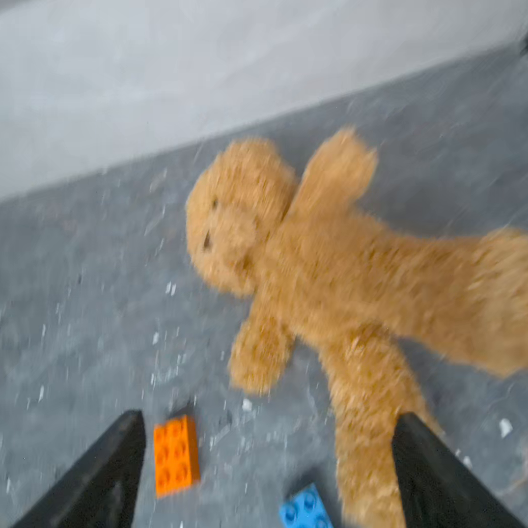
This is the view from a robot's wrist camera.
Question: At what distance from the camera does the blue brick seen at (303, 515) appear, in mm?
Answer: 253 mm

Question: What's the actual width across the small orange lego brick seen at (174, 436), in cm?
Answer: 3.7 cm

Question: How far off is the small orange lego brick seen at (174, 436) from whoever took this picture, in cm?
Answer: 29.8 cm

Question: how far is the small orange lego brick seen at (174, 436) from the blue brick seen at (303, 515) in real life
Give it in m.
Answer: 0.121 m

